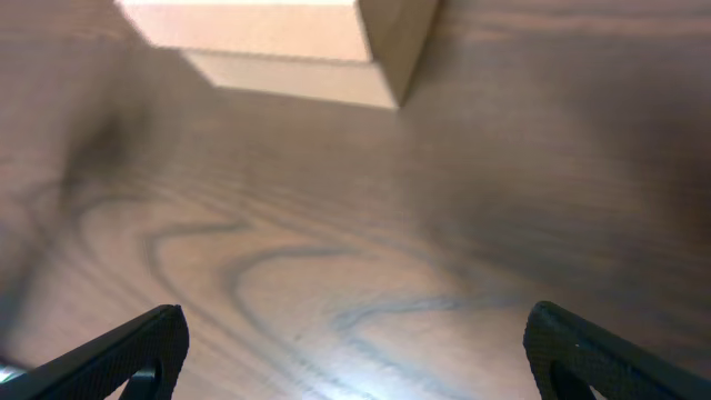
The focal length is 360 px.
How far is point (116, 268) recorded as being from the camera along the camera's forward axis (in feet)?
1.027

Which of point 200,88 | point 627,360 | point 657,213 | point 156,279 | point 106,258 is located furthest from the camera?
point 200,88

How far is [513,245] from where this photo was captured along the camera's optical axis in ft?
0.695

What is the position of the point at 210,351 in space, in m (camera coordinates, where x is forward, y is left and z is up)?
(0.255, 0.101, -0.109)

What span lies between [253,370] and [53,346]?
20.3cm

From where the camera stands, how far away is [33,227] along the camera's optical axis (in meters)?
0.373

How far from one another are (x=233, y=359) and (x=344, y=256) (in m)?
0.105

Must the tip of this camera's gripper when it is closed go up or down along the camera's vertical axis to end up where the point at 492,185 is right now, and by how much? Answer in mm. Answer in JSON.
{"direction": "up", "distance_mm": 43}

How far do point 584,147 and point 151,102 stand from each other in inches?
15.44

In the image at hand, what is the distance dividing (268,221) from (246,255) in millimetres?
30

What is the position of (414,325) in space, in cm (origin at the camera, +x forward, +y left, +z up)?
(21.5, -3.7, -7.6)

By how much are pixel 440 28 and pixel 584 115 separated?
127 millimetres

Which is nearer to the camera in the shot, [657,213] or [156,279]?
[657,213]

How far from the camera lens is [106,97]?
409mm

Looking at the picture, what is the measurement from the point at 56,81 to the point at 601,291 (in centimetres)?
61.5

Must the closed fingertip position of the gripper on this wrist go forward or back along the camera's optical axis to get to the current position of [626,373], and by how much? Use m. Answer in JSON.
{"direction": "back", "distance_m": 0.033}

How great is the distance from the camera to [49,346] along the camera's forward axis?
12.16 inches

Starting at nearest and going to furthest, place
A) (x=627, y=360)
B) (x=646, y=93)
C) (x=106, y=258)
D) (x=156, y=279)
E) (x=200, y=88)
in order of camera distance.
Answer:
(x=627, y=360), (x=646, y=93), (x=156, y=279), (x=106, y=258), (x=200, y=88)

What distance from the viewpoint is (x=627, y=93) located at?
21.9cm

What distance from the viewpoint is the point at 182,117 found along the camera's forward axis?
352 mm

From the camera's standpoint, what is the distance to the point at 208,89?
35.2 cm

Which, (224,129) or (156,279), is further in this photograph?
(224,129)

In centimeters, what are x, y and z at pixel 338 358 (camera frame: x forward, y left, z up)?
(22.3, 0.9, -9.9)

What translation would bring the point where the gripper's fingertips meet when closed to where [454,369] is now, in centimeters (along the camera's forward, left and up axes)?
(10.5, -5.7, -6.0)

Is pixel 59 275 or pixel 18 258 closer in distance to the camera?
pixel 59 275

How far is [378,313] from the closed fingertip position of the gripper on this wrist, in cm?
13.6

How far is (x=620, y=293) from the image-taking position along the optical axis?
0.186 meters
